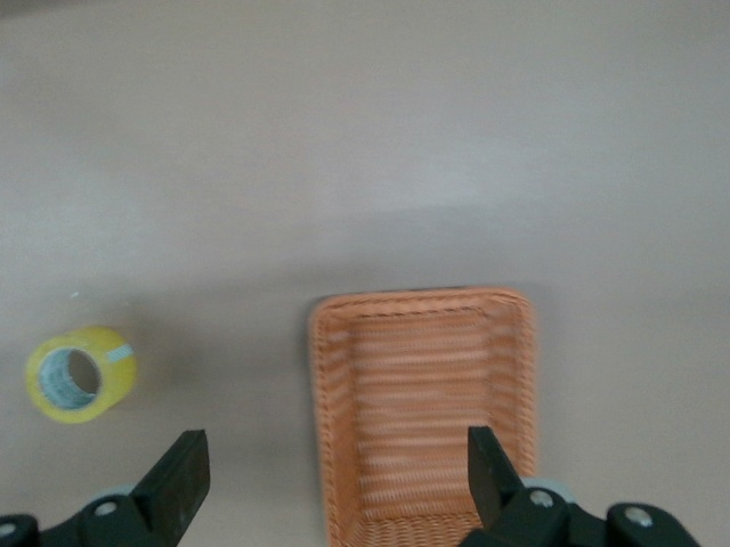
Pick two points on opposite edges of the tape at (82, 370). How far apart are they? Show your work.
Real size ≈ 10.4 cm
Opposite edges: (67, 334), (96, 416)
Size in the image = √((96 - 67)² + (416 - 334)²) = 87 px
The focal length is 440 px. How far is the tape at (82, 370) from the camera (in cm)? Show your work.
Distance = focal length × real size / size in the image = 440 × 10.4 / 87 = 52.6 cm
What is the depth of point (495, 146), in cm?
51.7
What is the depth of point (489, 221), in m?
0.527
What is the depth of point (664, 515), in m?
0.094
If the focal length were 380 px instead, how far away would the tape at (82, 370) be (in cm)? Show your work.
Distance = focal length × real size / size in the image = 380 × 10.4 / 87 = 45.4 cm
